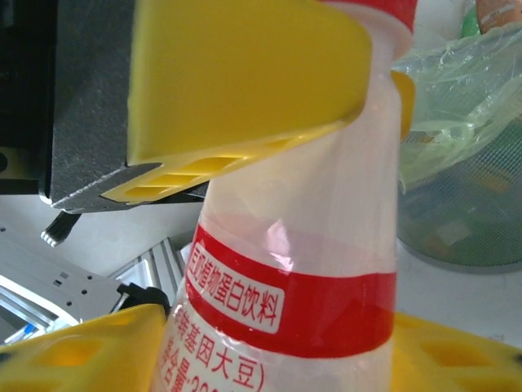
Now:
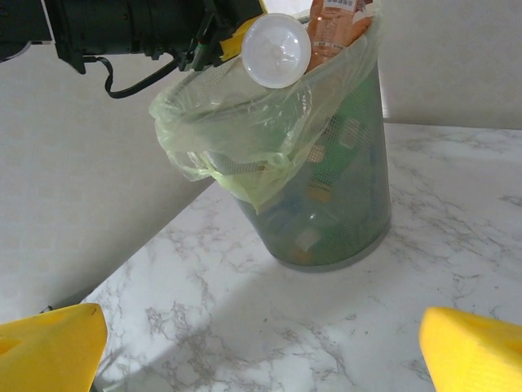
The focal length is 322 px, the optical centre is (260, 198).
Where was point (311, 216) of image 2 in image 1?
[473, 208]
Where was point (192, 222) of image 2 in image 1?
hidden
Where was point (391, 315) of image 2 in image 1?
out of view
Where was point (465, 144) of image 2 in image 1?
out of view
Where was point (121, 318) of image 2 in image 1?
hidden
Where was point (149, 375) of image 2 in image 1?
hidden
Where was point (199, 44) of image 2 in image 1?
moved
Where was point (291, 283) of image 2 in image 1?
[417, 276]
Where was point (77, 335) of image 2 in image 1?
on the gripper
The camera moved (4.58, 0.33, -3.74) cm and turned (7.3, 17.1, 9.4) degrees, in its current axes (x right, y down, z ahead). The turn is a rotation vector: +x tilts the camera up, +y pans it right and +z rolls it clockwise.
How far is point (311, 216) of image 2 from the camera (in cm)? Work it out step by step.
In image 1: (473, 208)
Lens distortion: small
Corrected for the turn = (473, 208) rotated by (-7.3, -17.1, -9.4) degrees = (358, 222)
Shift in x = 358 - 311 = 47 px
Pixels from centre = 358 - 260 = 98 px
Depth = (focal length * move right - pixels from centre * move ahead) / shift = (322 * 4.58 - 98 * (-3.74)) / 47 = (1474.76 - (-366.52)) / 47 = 1841.28 / 47 = 39.2 cm
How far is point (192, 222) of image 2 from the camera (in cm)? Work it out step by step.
In image 1: hidden, so can't triangulate
Depth by eye ~ 68.5 cm
